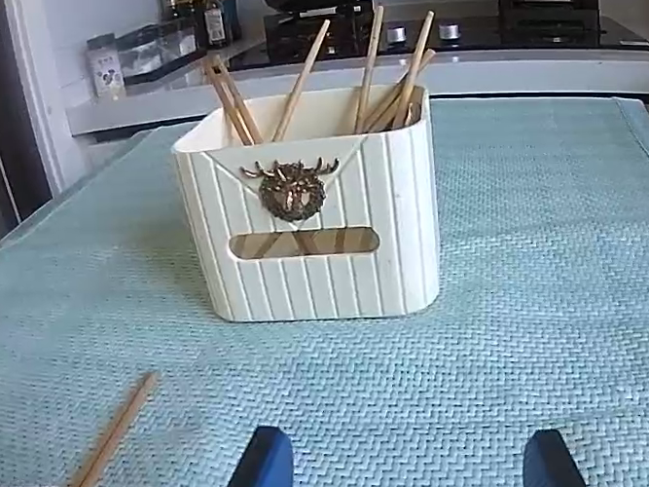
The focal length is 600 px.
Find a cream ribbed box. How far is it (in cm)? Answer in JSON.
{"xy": [318, 232], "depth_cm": 36.7}
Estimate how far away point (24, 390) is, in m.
0.358
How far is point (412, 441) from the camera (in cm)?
30.1
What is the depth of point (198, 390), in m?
0.348
